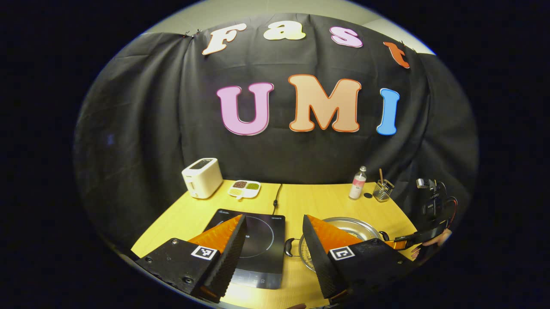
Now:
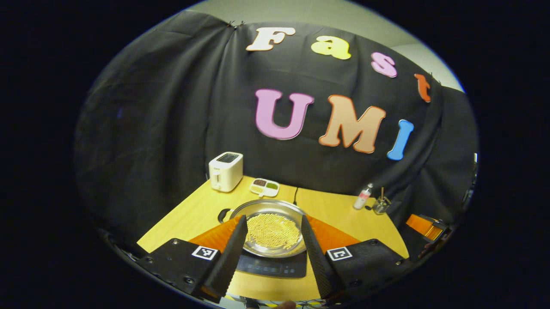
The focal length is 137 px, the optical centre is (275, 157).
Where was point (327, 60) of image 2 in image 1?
[281, 44]
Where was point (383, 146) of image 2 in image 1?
[368, 121]
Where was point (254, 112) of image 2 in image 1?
[219, 113]
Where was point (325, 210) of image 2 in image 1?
[314, 205]
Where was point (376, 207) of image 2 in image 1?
[378, 194]
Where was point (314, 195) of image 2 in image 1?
[301, 190]
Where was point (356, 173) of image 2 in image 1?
[346, 157]
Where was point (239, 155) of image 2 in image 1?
[213, 159]
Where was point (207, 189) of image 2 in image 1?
[188, 198]
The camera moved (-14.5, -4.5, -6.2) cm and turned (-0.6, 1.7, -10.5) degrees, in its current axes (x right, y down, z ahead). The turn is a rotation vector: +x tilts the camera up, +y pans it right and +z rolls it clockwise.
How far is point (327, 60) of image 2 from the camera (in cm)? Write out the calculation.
In image 1: (281, 44)
Lens distortion: too large to triangulate
Depth by eye ≈ 50.0 cm
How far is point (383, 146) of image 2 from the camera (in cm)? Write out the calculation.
In image 1: (368, 121)
Lens distortion: too large to triangulate
Depth by eye ≈ 60.5 cm
